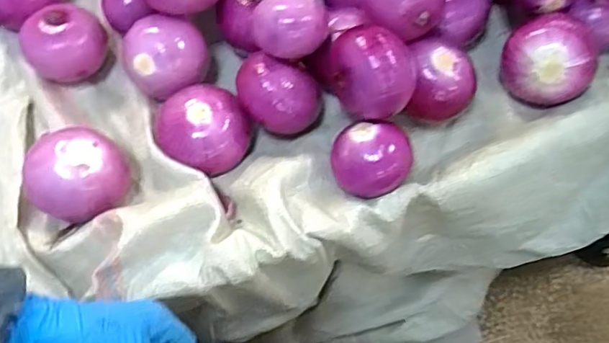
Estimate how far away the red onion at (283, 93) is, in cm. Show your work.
Endpoints: (236, 93), (320, 93)
Real size ≈ 8.1 cm
Size in the image = 320 - 236 = 84 px
Focal length ≈ 540 px
Distance from the camera = focal length * real size / size in the image = 540 * 8.1 / 84 = 52.1 cm
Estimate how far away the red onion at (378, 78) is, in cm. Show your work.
Endpoints: (372, 25), (372, 119)
Real size ≈ 8.3 cm
Size in the image = 119 - 25 = 94 px
Distance from the camera = focal length * real size / size in the image = 540 * 8.3 / 94 = 47.7 cm
